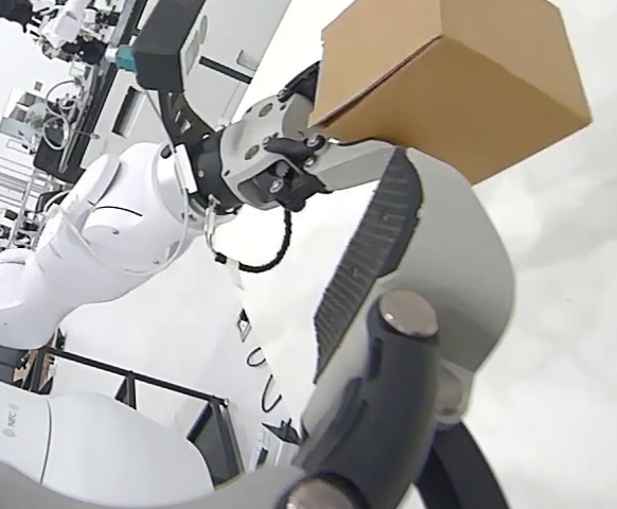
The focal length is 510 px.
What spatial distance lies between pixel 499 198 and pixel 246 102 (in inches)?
21.58

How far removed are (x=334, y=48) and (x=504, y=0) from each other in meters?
0.08

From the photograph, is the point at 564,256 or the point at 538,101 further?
the point at 564,256

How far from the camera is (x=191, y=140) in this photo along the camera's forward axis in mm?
354

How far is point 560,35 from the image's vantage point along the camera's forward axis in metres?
0.26

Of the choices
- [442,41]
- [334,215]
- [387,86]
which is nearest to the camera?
[442,41]

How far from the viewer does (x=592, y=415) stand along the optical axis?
0.32 m

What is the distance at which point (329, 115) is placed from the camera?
259mm

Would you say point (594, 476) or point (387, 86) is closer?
point (387, 86)

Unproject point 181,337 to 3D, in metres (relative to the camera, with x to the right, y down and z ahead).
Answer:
(-0.614, 0.413, 2.480)

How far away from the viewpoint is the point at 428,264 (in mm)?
95

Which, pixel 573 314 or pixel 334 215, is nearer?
pixel 573 314

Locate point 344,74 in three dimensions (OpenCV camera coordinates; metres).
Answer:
(0.018, -0.090, 0.263)

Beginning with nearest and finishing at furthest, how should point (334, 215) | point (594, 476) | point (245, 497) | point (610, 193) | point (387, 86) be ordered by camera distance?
1. point (245, 497)
2. point (387, 86)
3. point (594, 476)
4. point (610, 193)
5. point (334, 215)

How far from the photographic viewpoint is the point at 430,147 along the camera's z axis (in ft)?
0.89

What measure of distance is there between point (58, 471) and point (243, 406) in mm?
1469

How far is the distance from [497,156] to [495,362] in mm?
159

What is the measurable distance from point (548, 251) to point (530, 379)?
78 millimetres

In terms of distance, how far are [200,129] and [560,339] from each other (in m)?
0.26

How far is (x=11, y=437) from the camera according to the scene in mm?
426

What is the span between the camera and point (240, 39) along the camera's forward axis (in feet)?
3.53

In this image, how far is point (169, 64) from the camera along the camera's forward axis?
0.884ft

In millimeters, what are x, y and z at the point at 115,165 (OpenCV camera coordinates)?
(-153, -68, 383)
